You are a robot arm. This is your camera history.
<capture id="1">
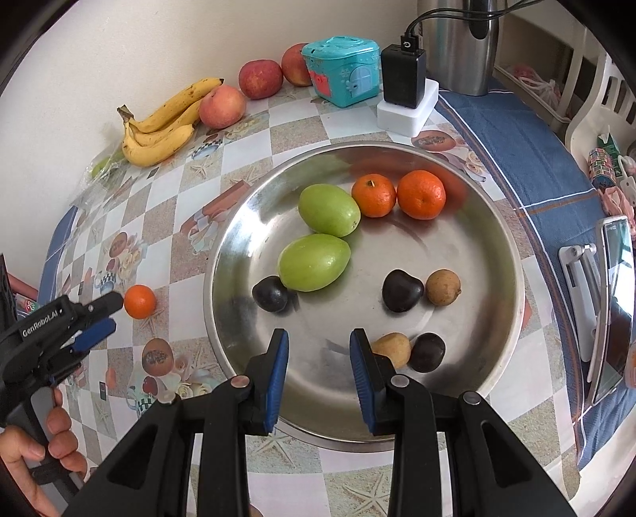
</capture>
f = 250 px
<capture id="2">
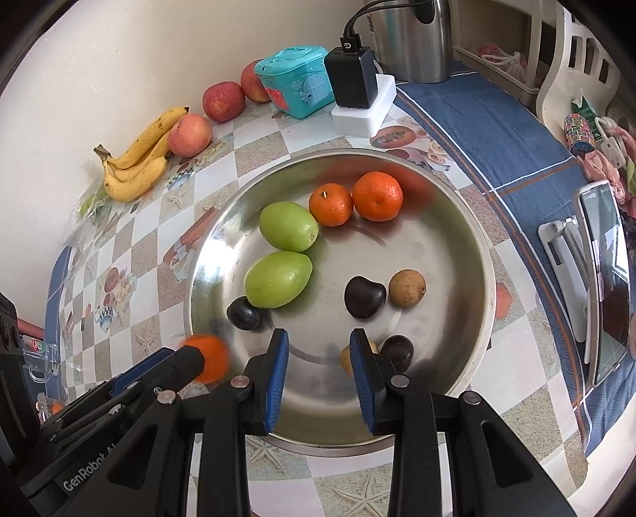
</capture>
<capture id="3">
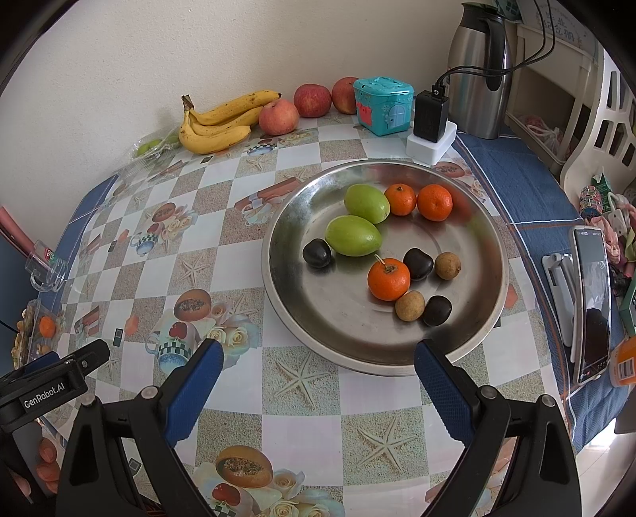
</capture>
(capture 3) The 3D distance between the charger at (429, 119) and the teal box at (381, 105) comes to 82 millimeters.
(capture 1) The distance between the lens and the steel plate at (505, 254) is 136 millimeters.
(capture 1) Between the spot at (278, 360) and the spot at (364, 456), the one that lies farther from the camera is the spot at (364, 456).
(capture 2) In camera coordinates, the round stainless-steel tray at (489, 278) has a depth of 126 millimeters.
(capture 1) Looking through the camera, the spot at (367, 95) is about 253 millimeters away.
